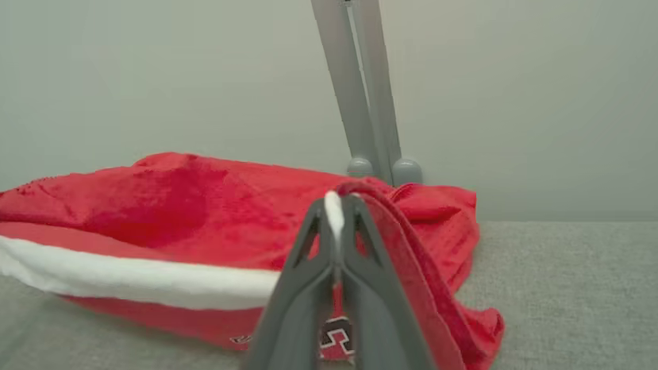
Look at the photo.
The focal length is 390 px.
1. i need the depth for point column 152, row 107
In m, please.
0.621 meters
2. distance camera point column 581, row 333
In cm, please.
17.4 centimeters
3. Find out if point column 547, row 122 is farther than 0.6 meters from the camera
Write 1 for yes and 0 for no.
0
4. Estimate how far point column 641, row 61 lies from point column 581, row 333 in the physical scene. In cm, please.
33.5 centimeters
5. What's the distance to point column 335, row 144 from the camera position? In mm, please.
564 millimeters
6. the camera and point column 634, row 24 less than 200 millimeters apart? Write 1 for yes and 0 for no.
0
